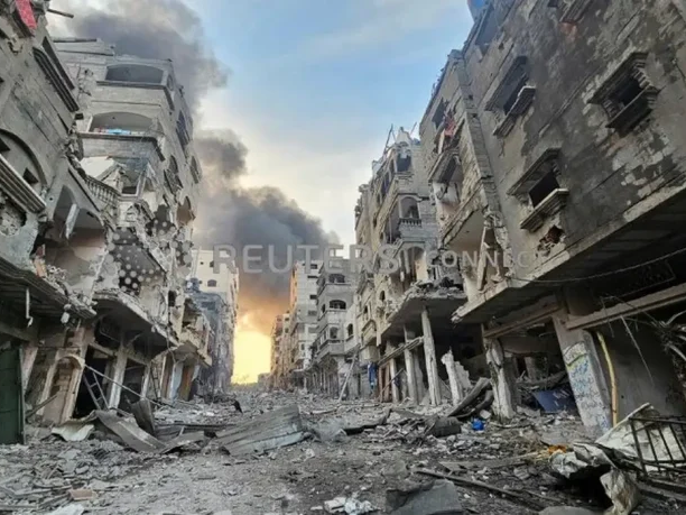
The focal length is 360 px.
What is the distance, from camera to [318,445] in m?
8.79

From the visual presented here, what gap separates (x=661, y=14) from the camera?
19.4 ft

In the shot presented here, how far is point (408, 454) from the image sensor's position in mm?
7648

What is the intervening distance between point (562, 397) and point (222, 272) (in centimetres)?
5331

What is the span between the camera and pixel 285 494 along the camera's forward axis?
5268mm

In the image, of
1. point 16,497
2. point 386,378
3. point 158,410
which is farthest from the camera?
point 386,378

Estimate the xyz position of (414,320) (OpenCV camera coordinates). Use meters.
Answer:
(3.67, 3.24, 18.59)

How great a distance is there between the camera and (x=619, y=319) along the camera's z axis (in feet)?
24.8

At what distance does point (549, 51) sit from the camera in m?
8.63

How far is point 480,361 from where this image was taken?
1729 cm

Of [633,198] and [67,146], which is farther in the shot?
[67,146]

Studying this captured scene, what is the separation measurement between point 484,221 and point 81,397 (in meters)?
18.6

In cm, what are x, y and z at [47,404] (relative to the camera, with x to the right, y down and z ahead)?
(-962, 480, 1206)

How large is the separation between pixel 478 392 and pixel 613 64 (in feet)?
29.9

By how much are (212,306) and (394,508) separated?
3672 centimetres

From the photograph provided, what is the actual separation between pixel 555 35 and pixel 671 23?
122 inches

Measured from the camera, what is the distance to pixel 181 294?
68.2 feet

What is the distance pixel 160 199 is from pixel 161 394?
12.6m

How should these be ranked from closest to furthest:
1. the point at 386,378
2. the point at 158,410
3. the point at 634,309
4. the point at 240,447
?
the point at 634,309 → the point at 240,447 → the point at 158,410 → the point at 386,378

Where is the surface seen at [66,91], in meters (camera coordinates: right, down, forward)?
(-7.57, -4.55, 10.14)

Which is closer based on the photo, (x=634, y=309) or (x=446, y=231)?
(x=634, y=309)

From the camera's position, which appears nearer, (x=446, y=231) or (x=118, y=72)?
(x=446, y=231)

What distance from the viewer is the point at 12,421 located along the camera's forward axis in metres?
9.55
